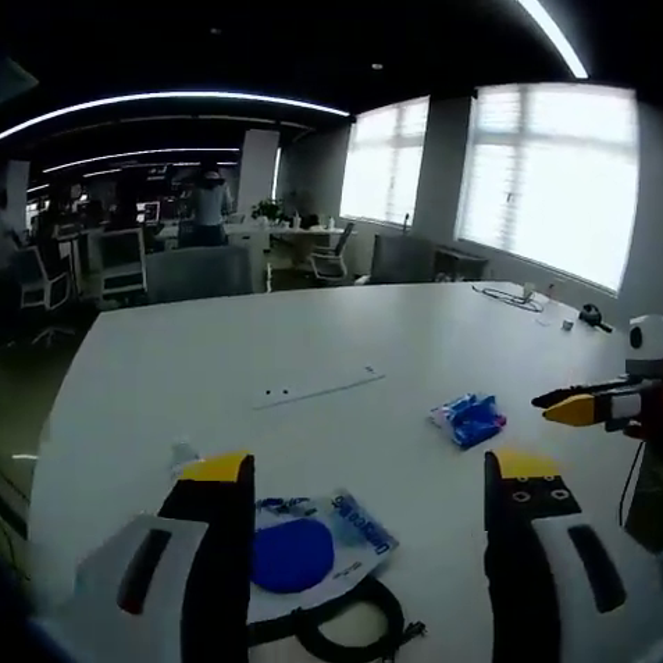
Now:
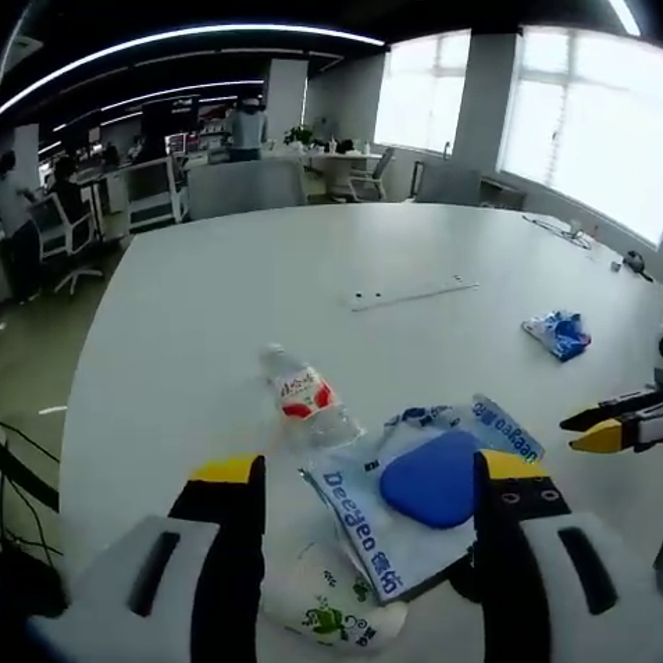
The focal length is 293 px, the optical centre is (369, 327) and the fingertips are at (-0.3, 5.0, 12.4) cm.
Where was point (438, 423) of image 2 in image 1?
[293, 511]
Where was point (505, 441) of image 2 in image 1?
[357, 531]
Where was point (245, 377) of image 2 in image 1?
[160, 463]
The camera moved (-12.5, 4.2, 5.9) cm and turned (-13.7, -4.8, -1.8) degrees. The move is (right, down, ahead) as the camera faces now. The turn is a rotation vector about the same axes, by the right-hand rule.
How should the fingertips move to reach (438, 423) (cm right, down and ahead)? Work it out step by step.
In image 1: (293, 511)
Lens distortion: too large to triangulate
Depth ~ 25.5 cm
Right of the camera ~ 6.4 cm
Down from the camera ~ 8.8 cm
Offset = (right, down, depth) - fingertips = (6.4, 8.8, 25.5) - (-0.3, 5.0, 12.4) = (6.7, 3.8, 13.1) cm
Would the fingertips close on that exact spot? no
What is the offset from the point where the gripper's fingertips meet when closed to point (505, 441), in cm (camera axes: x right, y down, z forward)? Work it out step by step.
In image 1: (357, 531)
Lens distortion: too large to triangulate
Depth ~ 24.5 cm
Right of the camera ~ 13.1 cm
Down from the camera ~ 10.9 cm
Offset = (right, down, depth) - fingertips = (13.1, 10.9, 24.5) - (-0.3, 5.0, 12.4) = (13.4, 5.9, 12.1) cm
Would the fingertips close on that exact spot? no
